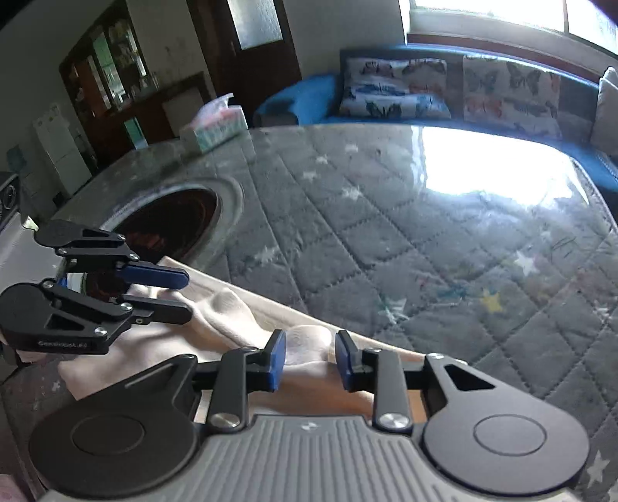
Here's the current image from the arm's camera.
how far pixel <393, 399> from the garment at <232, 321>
Looks like 13.2 centimeters.
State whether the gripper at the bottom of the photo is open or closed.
The gripper is open, with a gap between its two blue-tipped fingers.
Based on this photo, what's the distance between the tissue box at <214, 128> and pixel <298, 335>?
Around 49.7 centimeters, point to point.
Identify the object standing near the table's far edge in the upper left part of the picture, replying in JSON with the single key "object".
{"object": "tissue box"}
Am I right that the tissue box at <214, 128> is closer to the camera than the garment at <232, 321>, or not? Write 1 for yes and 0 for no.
0
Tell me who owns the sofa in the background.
The photo can't tell me who owns the sofa.
